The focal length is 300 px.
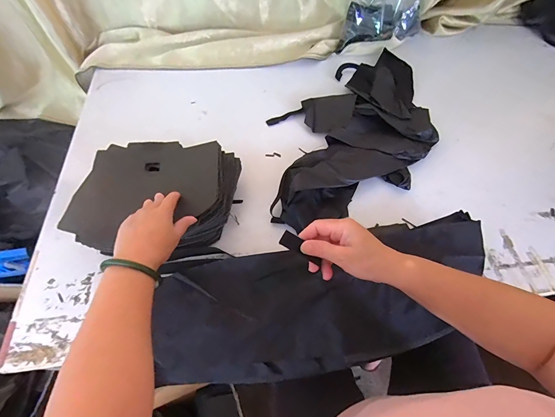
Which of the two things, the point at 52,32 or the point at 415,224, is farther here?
the point at 52,32

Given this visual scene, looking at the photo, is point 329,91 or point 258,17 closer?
point 329,91

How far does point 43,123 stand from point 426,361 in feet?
3.988

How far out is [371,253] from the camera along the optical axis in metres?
0.348

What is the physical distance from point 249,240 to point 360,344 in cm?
26.1

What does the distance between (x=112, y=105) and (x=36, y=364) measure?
1.843 ft

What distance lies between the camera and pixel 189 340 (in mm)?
465

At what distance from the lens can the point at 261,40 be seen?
86.4 cm

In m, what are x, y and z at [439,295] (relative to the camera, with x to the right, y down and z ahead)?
(0.194, 0.104, 0.339)

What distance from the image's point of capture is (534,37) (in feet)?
2.856

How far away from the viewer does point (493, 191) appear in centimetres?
58.4

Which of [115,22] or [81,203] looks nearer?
[81,203]

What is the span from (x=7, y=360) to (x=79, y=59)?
31.15 inches

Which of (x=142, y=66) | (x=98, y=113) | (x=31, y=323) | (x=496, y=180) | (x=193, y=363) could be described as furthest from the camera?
(x=142, y=66)

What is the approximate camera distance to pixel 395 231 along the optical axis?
0.524 m

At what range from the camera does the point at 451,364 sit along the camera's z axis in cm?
49.0

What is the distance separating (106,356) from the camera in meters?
0.278

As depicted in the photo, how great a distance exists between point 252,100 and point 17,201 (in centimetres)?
67.2

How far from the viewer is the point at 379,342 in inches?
16.95

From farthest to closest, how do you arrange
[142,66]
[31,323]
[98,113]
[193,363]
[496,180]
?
[142,66] > [98,113] > [496,180] > [31,323] > [193,363]

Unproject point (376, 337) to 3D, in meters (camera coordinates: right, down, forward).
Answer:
(0.150, 0.195, 0.433)

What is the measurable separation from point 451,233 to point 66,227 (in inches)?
24.61

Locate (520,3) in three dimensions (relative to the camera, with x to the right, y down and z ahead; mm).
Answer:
(767, -645, 899)
